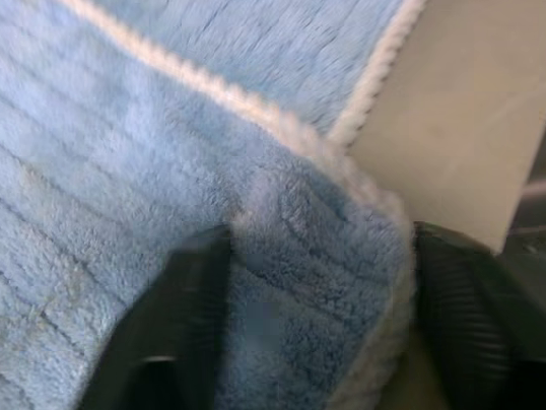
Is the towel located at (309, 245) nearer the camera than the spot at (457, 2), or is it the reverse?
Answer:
towel located at (309, 245)
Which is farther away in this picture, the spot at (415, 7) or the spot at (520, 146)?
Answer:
spot at (415, 7)
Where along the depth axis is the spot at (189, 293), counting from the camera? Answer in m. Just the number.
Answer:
0.071
